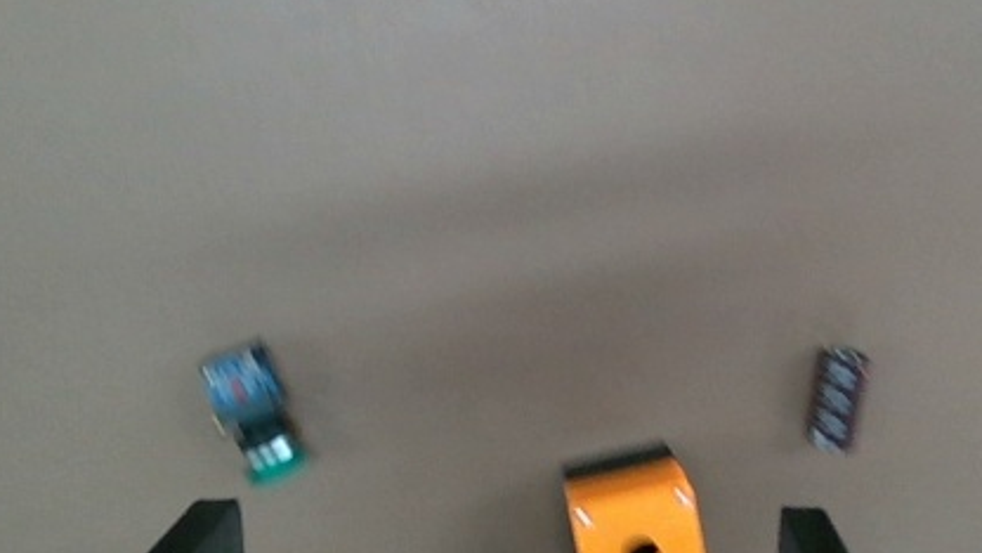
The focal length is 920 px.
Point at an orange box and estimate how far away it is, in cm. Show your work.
Pixel: (633, 506)
Edge pixels: (577, 549), (700, 523)
Span in pixels = sqrt((700 - 577)^2 + (549 - 523)^2) = 126 px
True span: about 7.3 cm
Depth = focal length * true span / span in pixels = 920 * 7.3 / 126 = 53.3 cm
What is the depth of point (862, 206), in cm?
58.7
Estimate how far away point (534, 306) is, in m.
0.572
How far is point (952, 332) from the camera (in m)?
0.606
